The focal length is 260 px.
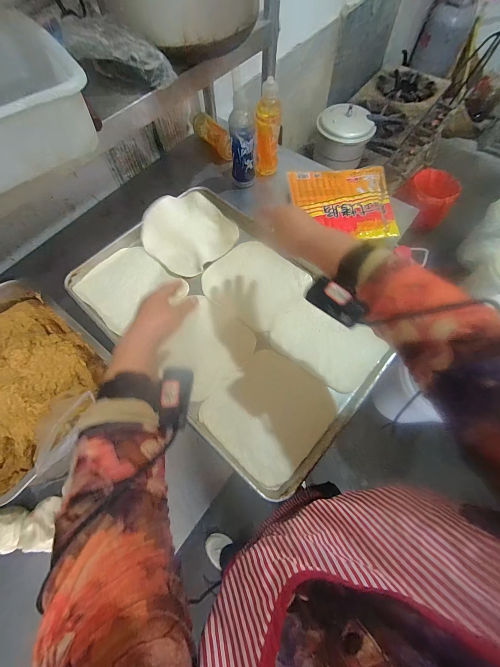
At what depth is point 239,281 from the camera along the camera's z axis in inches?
22.62

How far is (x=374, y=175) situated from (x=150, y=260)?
2.261 ft

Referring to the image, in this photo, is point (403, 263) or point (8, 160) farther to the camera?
point (8, 160)

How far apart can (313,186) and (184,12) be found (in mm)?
437

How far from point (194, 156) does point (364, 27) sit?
56.42 inches

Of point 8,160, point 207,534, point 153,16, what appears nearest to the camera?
point 8,160

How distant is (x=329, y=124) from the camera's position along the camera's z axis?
1.245 m

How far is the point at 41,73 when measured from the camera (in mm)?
535

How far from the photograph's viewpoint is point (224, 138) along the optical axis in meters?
0.827

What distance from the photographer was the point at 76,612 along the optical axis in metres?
0.182

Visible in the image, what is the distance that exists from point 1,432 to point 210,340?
372mm

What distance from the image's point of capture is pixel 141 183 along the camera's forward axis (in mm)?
897

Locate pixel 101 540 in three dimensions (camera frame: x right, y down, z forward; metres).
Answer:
(-0.119, 0.165, 0.212)

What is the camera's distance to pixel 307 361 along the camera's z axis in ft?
1.647

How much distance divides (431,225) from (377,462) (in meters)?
1.485

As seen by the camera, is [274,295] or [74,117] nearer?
[74,117]

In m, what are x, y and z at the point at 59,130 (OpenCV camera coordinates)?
(-0.279, -0.297, 0.389)

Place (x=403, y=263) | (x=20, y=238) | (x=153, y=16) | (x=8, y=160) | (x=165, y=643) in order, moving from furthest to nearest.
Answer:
(x=20, y=238) > (x=153, y=16) > (x=8, y=160) > (x=403, y=263) > (x=165, y=643)

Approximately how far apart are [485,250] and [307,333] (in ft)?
4.401

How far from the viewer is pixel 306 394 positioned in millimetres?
475

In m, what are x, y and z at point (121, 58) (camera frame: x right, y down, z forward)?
(-0.226, -0.484, 0.465)

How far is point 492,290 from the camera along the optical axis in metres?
1.307
